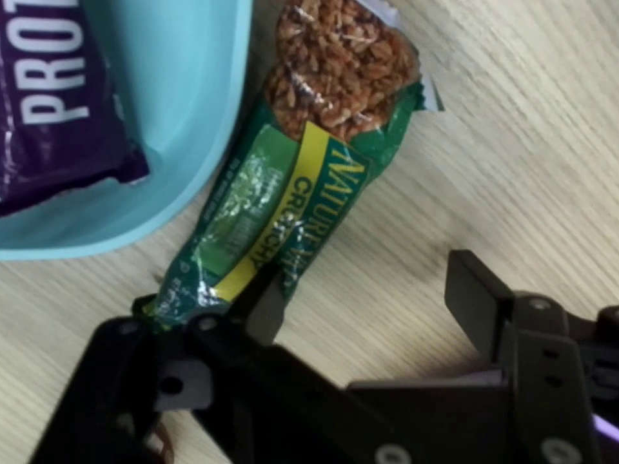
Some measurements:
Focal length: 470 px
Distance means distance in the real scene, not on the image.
distance from pixel 447,363 to pixel 433,177 is roughly eight centimetres
The z-distance from the camera to pixel 312,301 is nineteen centimetres.
Pixel 433,177 is at a depth of seventeen centimetres.
The actual distance between pixel 129,303 and pixel 440,203 is close to thirteen centimetres.
